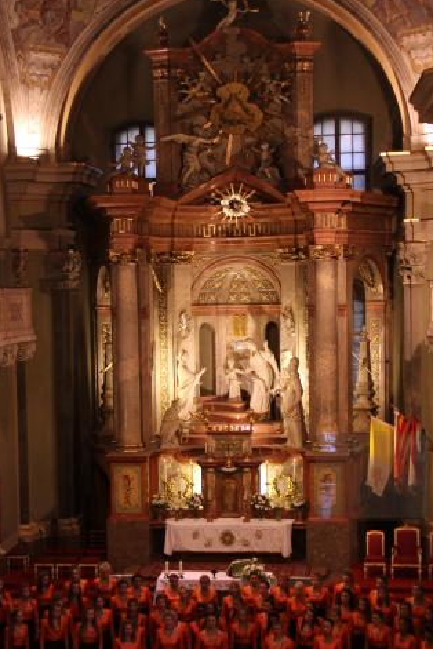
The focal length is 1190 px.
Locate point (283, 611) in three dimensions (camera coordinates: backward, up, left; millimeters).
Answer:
(-16107, -3930, -918)

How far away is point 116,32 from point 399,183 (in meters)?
6.19

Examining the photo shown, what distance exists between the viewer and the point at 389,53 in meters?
22.6

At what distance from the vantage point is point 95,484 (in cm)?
2449

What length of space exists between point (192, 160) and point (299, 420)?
5.55 metres

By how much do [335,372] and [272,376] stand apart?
1593mm

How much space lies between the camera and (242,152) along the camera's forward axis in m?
23.5

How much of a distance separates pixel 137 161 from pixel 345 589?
9929 mm

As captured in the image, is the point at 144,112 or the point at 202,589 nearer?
the point at 202,589

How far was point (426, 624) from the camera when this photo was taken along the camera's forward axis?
14.6 meters

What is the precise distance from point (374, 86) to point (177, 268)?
17.5 feet

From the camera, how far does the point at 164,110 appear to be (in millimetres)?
23652

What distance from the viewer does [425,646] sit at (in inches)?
557

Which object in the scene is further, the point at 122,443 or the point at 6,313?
the point at 122,443

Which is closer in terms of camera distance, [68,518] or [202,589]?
[202,589]

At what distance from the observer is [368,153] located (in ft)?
79.5

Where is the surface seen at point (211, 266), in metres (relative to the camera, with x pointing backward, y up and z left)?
(-23.81, 1.15, 0.10)

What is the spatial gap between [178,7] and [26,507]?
1047 cm

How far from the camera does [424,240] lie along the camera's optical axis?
22359 millimetres

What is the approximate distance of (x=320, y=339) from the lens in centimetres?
2227

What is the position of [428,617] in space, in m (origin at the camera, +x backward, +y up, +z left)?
(-15.24, -3.80, -2.75)
